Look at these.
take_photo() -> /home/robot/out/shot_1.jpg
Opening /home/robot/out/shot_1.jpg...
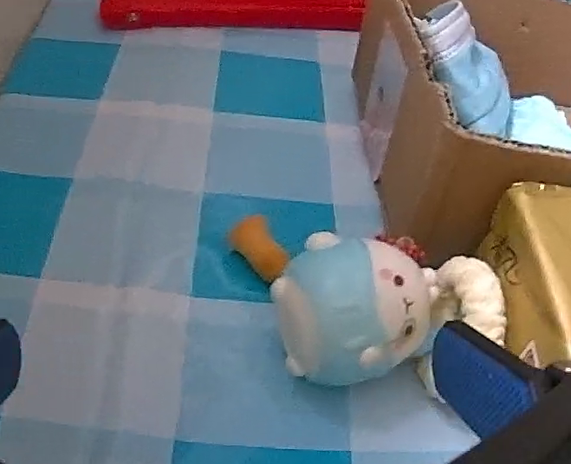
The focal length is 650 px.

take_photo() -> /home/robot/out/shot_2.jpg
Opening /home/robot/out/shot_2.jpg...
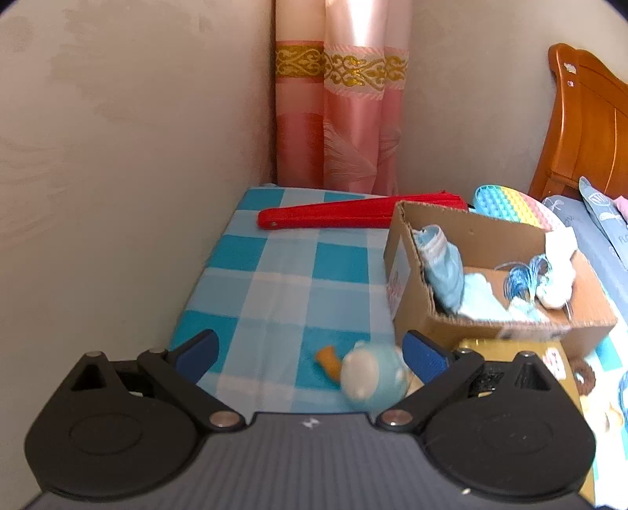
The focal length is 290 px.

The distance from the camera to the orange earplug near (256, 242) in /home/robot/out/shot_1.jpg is 0.239 meters.
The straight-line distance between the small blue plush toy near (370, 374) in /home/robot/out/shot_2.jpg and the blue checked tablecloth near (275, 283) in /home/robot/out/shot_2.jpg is 0.142 meters.
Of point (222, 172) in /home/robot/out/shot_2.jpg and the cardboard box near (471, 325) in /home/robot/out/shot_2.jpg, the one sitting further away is point (222, 172) in /home/robot/out/shot_2.jpg.
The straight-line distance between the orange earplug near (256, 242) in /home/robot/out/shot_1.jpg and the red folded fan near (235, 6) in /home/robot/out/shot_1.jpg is 0.185 meters.
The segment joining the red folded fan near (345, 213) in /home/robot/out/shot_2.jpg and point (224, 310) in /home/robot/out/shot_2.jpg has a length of 0.185 meters.
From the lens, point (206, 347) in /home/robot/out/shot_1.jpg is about 0.217 meters away.
